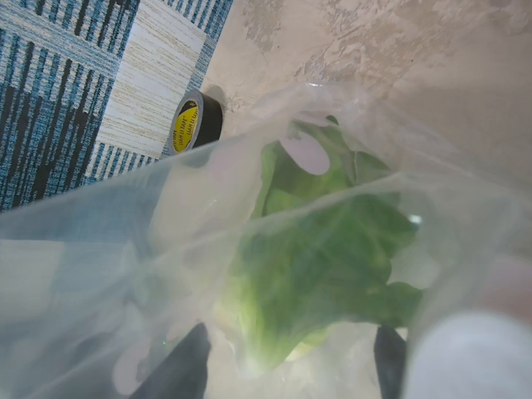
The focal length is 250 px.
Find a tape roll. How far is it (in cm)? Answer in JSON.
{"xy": [189, 117], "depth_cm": 39.7}
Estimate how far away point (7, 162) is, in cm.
39.2
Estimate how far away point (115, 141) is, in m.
0.467
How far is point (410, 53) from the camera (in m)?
0.192
